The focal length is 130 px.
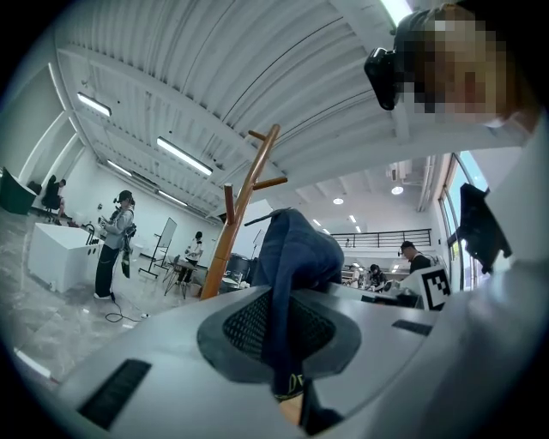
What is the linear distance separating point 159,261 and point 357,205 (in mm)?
9473

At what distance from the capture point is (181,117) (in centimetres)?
151.0

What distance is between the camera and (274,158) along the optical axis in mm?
2113

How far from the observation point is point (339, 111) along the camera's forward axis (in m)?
1.144

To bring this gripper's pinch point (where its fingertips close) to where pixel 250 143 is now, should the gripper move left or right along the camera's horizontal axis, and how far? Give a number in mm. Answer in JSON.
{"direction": "left", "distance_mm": 388}

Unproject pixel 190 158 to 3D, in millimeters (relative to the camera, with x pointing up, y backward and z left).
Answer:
(1123, -1967, 1518)

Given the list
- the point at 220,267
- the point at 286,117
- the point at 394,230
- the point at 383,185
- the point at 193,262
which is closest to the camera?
the point at 220,267

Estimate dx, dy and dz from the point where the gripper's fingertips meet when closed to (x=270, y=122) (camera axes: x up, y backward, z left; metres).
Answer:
(1.378, -1.392, 0.057)

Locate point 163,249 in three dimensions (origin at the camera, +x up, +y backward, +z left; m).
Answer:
(-1.281, -4.515, 4.773)

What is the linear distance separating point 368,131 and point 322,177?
0.905 meters

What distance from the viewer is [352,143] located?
1.476 m

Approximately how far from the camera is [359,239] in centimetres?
665.7

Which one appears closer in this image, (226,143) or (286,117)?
(286,117)

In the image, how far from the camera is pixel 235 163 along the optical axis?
7.953ft

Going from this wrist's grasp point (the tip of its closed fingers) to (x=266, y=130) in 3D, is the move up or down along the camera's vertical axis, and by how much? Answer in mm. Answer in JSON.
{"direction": "up", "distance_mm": 1340}

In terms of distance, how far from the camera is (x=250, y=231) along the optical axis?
12.654 ft

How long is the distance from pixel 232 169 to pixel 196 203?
3.067 m

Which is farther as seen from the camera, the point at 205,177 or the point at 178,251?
the point at 178,251

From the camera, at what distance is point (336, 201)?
242.36 inches

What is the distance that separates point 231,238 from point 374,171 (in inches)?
227.68

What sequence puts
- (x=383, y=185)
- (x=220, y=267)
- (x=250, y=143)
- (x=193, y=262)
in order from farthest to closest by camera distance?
(x=383, y=185) > (x=193, y=262) > (x=250, y=143) > (x=220, y=267)

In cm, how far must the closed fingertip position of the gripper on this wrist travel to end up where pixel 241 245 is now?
372.3

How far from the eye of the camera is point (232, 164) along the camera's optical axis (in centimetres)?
247.5

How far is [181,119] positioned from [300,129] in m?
1.952

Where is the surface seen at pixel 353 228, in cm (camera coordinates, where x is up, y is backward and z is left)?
(-50.5, -720.4, -486.4)

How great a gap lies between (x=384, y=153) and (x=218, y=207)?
200.99 inches

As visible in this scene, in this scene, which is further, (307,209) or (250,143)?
(307,209)
